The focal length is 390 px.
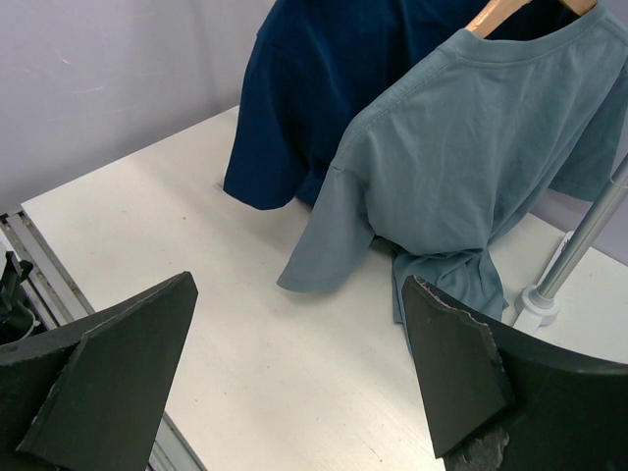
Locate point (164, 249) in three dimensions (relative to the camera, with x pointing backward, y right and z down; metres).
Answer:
(-0.666, -0.260, 0.014)

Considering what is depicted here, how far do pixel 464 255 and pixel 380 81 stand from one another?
312 mm

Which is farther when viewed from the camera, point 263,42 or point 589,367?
point 263,42

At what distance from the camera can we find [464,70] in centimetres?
38.7

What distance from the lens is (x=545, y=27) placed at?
0.42 meters

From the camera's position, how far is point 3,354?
0.07 metres

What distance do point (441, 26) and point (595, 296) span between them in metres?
0.50

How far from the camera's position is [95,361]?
8.3cm

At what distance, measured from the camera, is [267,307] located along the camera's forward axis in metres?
0.59

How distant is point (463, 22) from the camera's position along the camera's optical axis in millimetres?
412

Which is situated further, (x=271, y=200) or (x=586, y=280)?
(x=586, y=280)

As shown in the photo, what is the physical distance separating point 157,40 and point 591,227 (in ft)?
2.72

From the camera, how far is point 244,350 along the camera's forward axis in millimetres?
549

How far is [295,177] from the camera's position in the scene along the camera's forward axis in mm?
507

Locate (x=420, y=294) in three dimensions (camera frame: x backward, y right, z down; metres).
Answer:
(-0.130, 0.036, 0.018)

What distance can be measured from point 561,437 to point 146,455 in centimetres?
10.6

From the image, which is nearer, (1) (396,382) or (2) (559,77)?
(2) (559,77)

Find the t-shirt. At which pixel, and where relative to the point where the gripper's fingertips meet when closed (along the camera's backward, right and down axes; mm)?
(323,88), offset (-272, 16, -184)
